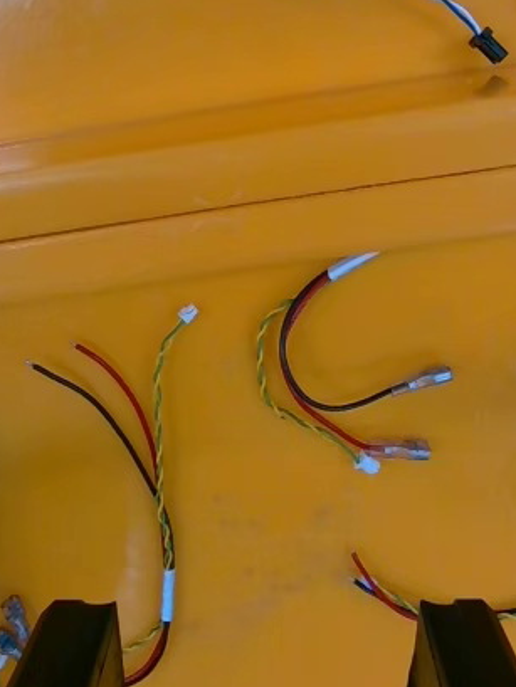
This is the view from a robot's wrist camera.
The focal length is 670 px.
[INFO] camera proximity point (x=367, y=230) vs point (x=288, y=360): point (x=367, y=230)
[INFO] depth of point (x=64, y=592) (inches): 11
[INFO] straight-line distance point (x=145, y=681) to point (x=432, y=135) (inches): 10
[INFO] point (x=145, y=681) depth (from camera) (inches): 11
